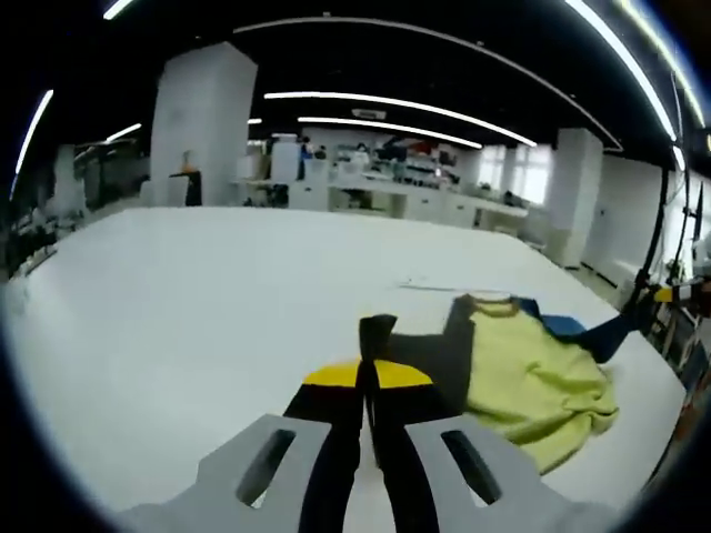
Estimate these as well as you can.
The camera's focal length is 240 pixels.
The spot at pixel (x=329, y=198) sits 90 inches from the camera.
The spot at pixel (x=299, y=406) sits 3 inches from the camera.
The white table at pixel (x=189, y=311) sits 12 inches from the camera.
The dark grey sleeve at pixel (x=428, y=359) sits 11 inches from the camera.
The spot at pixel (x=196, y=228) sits 27 inches from the camera.
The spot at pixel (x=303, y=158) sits 85 inches from the camera.
